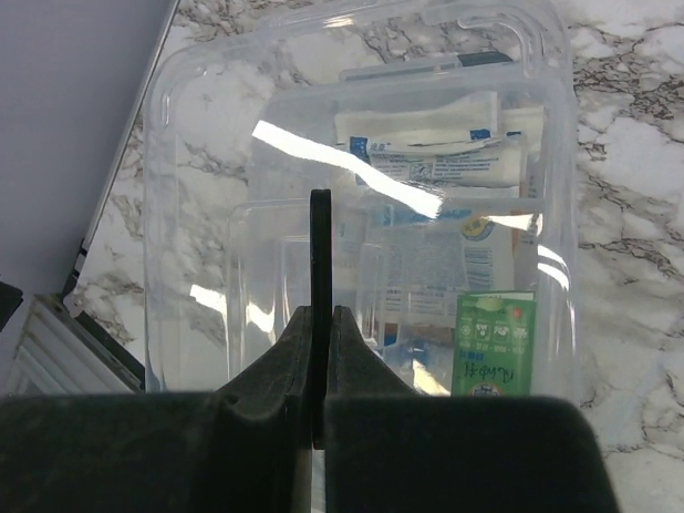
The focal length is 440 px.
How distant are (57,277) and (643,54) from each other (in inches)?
24.82

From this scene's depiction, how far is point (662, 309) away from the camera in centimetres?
26.1

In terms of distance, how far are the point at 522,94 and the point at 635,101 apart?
13.6cm

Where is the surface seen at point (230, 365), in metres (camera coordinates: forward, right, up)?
(0.403, -0.103, -0.101)

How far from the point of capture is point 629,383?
267mm

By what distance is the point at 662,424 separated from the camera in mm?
258

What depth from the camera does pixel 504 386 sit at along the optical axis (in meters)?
0.182

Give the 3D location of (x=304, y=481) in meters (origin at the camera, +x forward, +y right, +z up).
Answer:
(0.078, -0.007, -0.041)

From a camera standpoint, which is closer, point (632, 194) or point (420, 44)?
point (632, 194)

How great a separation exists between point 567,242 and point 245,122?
0.292m

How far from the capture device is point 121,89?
49.4 cm

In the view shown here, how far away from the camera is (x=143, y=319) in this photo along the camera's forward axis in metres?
0.456

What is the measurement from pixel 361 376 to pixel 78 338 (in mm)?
528

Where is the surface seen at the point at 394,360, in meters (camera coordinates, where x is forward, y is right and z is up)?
(0.207, 0.025, -0.050)

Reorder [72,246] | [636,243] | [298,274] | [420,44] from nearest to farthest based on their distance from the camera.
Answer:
[298,274], [636,243], [420,44], [72,246]

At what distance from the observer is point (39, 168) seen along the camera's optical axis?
46.7cm

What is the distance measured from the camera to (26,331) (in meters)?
0.547

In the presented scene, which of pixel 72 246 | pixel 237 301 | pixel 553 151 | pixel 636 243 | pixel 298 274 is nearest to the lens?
pixel 298 274

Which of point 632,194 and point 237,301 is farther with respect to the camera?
point 237,301

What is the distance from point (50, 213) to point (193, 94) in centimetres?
22.6

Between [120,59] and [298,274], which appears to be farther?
[120,59]

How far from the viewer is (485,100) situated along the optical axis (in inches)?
7.69

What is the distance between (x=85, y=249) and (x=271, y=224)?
1.251ft
